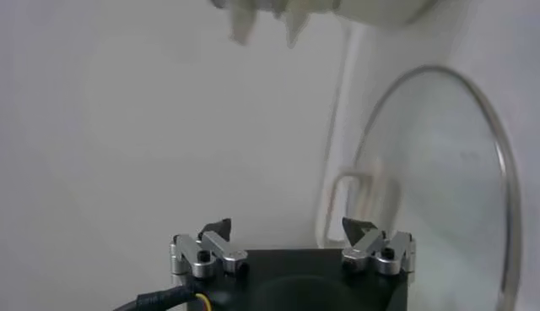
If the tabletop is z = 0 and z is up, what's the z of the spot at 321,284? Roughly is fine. 0.11 m.
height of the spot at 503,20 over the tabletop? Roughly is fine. 0.00 m.
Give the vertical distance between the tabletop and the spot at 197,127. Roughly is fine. 0.32 m.
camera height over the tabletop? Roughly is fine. 0.14 m.
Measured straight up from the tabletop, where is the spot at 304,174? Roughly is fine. 0.04 m.
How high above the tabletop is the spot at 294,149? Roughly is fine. 0.08 m.
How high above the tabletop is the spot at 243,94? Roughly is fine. 0.22 m.
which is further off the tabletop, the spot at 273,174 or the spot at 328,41 The spot at 273,174.
